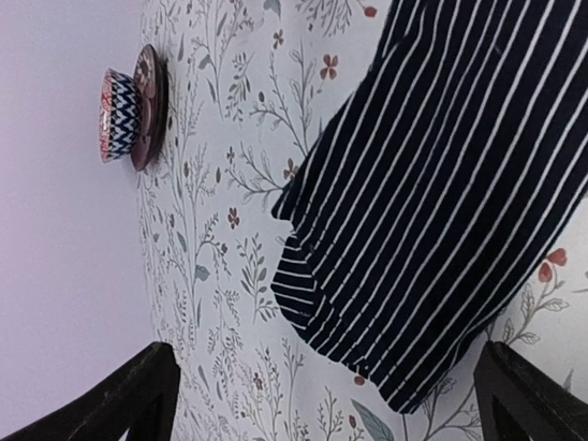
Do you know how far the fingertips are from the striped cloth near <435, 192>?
74 mm
